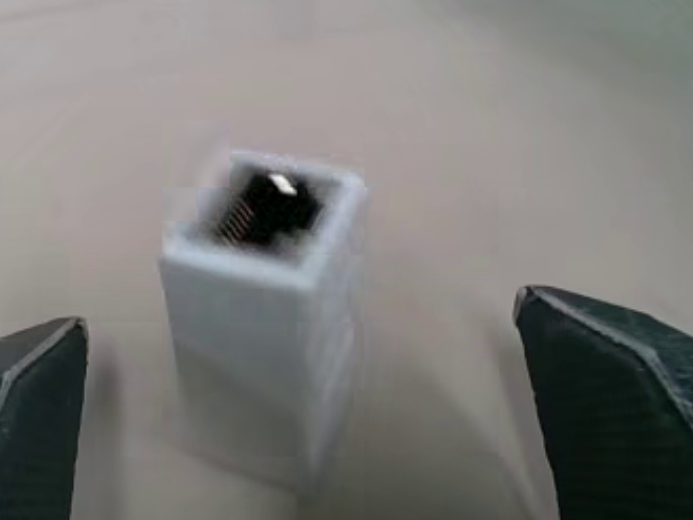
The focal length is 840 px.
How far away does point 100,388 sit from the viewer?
0.110 m

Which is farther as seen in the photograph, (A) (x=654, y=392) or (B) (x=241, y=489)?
(B) (x=241, y=489)

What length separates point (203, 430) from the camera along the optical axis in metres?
0.104

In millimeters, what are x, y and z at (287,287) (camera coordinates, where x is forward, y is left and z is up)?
(84, 6, -3)

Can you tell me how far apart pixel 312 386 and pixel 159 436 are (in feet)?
0.088

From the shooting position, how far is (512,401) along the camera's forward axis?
114 mm

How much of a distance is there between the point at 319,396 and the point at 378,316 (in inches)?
1.12

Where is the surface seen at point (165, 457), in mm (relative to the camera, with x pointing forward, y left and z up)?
(104, 23, -26)

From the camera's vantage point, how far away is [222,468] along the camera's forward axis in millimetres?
104

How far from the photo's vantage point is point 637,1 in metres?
0.201

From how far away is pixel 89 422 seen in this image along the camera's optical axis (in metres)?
0.107

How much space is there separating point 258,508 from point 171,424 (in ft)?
0.055

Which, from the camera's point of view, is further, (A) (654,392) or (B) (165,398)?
(B) (165,398)

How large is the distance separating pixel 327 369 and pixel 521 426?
0.099 ft

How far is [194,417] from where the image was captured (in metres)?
0.103

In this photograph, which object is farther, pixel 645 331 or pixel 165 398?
pixel 165 398

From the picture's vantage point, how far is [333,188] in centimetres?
9.4
